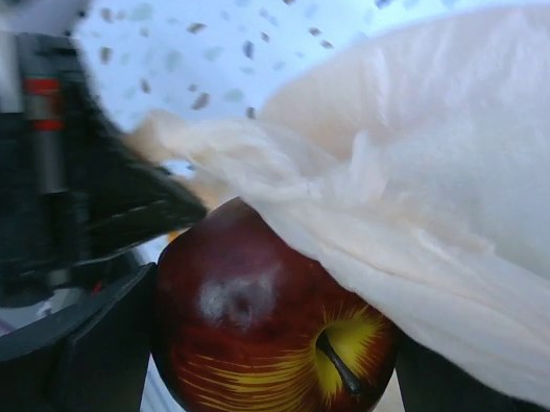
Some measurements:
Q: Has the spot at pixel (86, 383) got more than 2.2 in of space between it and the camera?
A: Yes
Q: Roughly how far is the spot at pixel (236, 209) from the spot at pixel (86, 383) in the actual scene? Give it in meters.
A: 0.061 m
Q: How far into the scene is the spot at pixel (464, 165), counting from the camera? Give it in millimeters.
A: 253 mm
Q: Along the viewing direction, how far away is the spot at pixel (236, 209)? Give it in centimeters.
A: 12.6 cm
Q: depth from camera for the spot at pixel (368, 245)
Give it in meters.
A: 0.101 m
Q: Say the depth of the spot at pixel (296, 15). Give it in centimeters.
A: 34.2 cm
